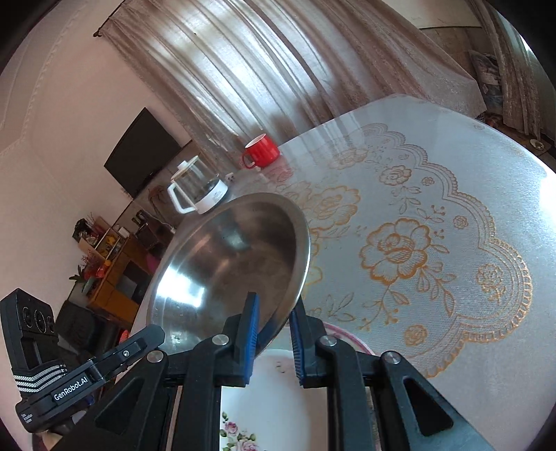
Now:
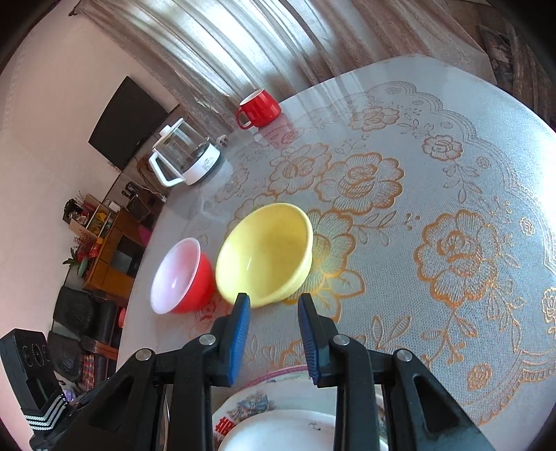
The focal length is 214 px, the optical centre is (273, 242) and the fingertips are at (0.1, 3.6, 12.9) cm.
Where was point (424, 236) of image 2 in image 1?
[368, 240]
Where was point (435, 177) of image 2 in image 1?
[384, 198]
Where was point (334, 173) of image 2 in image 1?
[311, 203]
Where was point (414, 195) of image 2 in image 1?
[365, 212]
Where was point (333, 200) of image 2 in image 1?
[308, 221]
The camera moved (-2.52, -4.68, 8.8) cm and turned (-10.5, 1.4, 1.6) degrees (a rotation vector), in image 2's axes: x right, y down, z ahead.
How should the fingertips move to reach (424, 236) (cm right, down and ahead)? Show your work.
Match in image 1: (368, 240)
Lens distortion: too large to triangulate
Estimated depth ≈ 15.9 cm
Right of the camera ≈ 13.7 cm
Down from the camera ≈ -0.5 cm
From the fingertips = (right, down, depth) − fingertips = (13.7, -0.5, 15.9) − (0.1, 3.6, 12.9) = (13.6, -4.1, 3.0) cm
Between the fingers? no
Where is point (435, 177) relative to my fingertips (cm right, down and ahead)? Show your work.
Match in image 1: (384, 198)
Lens distortion: too large to triangulate
Estimated depth ≈ 17.6 cm
Right of the camera ≈ 17.7 cm
Down from the camera ≈ -7.1 cm
From the fingertips = (right, down, depth) − fingertips = (17.7, -7.1, 17.6) − (0.1, 3.6, 12.9) = (17.6, -10.7, 4.7) cm
Between the fingers? no
